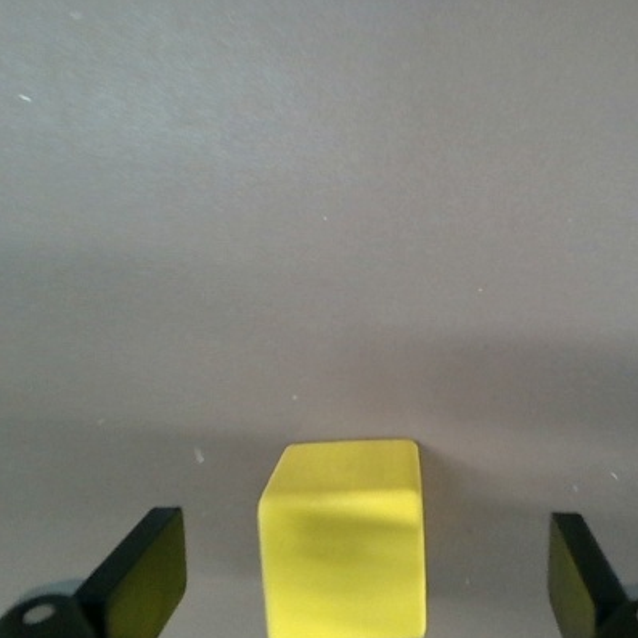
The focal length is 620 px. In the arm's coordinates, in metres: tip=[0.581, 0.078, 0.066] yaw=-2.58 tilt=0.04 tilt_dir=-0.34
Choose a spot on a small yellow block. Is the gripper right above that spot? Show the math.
Small yellow block: pixel (339, 503)
Where the gripper would land: (381, 480)
Offset right in the image ~ -0.012 m
Offset up in the image ~ -0.004 m
Image right, in the arm's axes = (cos(yaw), sin(yaw)) = (cos(-2.58), sin(-2.58)) = (-0.846, -0.533)
Image up, in the arm's axes = (-sin(yaw), cos(yaw)) = (0.533, -0.846)
Move = offset right * image right + offset up * image up = -0.012 * (-0.846, -0.533) + (-0.004) * (0.533, -0.846) = (0.008, 0.010) m
New position = tip + move = (0.581, 0.078) + (0.008, 0.010) = (0.589, 0.088) m
Distance to move = sqrt(0.008**2 + 0.010**2) = 0.013 m
Lined up (within 0.02 m)? 0.013 < 0.02, so yes
